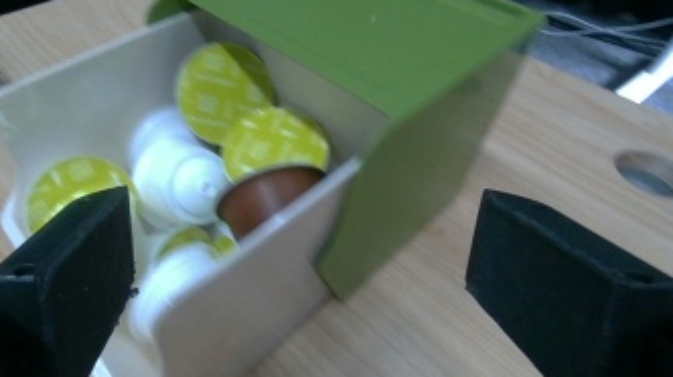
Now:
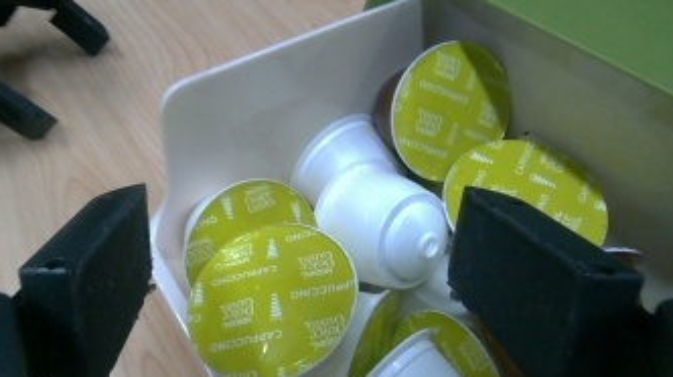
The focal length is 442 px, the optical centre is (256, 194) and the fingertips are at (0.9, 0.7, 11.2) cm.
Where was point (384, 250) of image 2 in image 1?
[174, 195]
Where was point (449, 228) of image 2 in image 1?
[224, 175]
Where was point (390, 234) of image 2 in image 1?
[176, 182]
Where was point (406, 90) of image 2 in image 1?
[184, 80]
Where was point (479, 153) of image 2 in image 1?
[247, 120]
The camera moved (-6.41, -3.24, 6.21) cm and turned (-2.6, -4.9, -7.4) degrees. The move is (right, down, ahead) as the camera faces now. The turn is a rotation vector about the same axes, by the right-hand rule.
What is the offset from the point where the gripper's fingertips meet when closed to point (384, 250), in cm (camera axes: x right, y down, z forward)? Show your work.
Match in image 1: (174, 195)
Lens distortion: small
Corrected for the turn = (174, 195) rotated by (2.6, 4.9, 7.4) degrees = (214, 167)
Shift in x = 214 - 384 = -170 px
Pixels from centre = 214 - 256 = -42 px
Depth = (focal length * move right - pixels from centre * move ahead) / shift = (442 * (-6.41) - (-42) * 6.21) / (-170) = (-2833.22 - (-260.82)) / (-170) = -2572.4 / (-170) = 15.1 cm
Right of the camera = (x - centre x) * depth / focal length = (384 - 256) * 15.1 / 442 = 4.4 cm
Down from the camera = (y - centre y) * depth / focal length = (250 - 194) * 15.1 / 442 = 1.9 cm
Offset = (right, down, depth) - fingertips = (4.4, 1.9, 15.1) - (0.9, 0.7, 11.2) = (3.5, 1.2, 3.9) cm
Between the fingers? no
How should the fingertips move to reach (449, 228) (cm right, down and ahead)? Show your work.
Match in image 1: (224, 175)
Lens distortion: small
Corrected for the turn = (224, 175) rotated by (2.6, 4.9, 7.4) degrees = (266, 153)
Shift in x = 266 - 449 = -183 px
Pixels from centre = 266 - 256 = 10 px
Depth = (focal length * move right - pixels from centre * move ahead) / shift = (442 * (-6.41) - 10 * 6.21) / (-183) = (-2833.22 - 62.1) / (-183) = -2895.32 / (-183) = 15.8 cm
Right of the camera = (x - centre x) * depth / focal length = (449 - 256) * 15.8 / 442 = 6.9 cm
Down from the camera = (y - centre y) * depth / focal length = (228 - 194) * 15.8 / 442 = 1.2 cm
Offset = (right, down, depth) - fingertips = (6.9, 1.2, 15.8) - (0.9, 0.7, 11.2) = (6.0, 0.5, 4.6) cm
Between the fingers? no
